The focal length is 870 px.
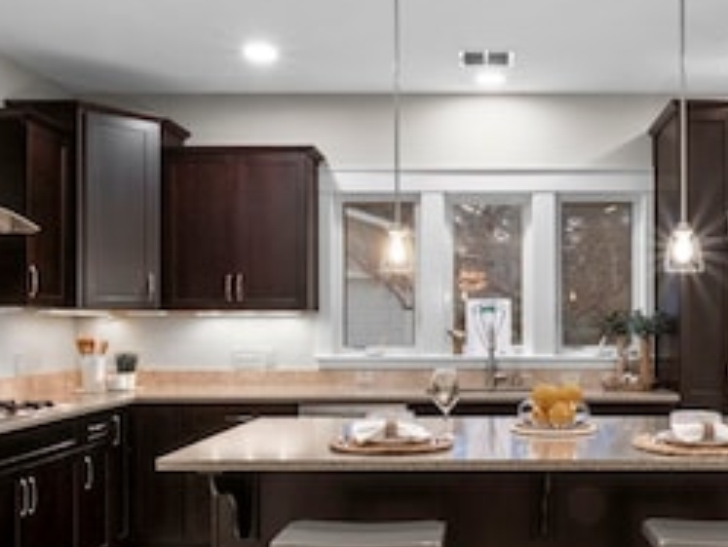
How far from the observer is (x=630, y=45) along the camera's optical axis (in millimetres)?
4359

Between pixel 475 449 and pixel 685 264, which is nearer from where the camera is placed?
pixel 475 449

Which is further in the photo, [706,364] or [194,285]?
[194,285]

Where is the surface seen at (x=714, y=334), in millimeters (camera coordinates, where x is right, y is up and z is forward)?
(1870, -326, 4383)

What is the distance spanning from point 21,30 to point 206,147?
114 centimetres

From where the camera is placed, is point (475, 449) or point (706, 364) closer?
point (475, 449)

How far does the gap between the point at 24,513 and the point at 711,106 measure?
387 centimetres

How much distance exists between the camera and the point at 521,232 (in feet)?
17.9

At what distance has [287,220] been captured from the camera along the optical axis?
5.21m

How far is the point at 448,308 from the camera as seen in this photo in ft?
18.0

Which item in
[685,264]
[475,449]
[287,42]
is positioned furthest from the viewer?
[287,42]

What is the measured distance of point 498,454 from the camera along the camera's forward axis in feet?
7.82

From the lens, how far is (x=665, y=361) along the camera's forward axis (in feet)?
15.4

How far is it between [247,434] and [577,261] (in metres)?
3.10

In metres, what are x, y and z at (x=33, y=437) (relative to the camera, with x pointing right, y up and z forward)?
(-1.40, -0.72, 3.96)

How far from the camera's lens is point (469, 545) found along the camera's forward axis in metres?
2.72

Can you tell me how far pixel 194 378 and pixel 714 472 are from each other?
12.3ft

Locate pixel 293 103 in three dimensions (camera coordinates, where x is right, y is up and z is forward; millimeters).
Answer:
(-399, 1042, 5576)

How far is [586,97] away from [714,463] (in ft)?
11.7

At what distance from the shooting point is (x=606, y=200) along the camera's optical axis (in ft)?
17.6

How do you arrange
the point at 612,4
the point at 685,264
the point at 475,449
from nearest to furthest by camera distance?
the point at 475,449
the point at 685,264
the point at 612,4

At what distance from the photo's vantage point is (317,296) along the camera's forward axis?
5.39 meters

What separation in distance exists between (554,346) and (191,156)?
2.45 meters
